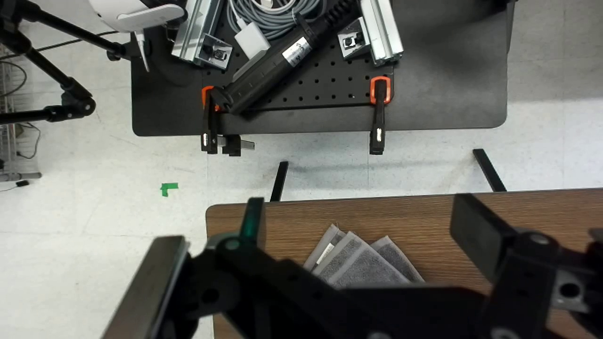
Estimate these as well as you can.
Quick check: how far is the black workbench at pixel [447, 84] from the spot at [506, 177]? [inches] Just the number.
Answer: 31.1
Estimate how far from the lens the spot at [570, 145] is. [inches] Just the number.
Answer: 43.6
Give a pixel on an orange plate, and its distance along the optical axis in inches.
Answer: Not in the image.
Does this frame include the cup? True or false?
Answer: False.
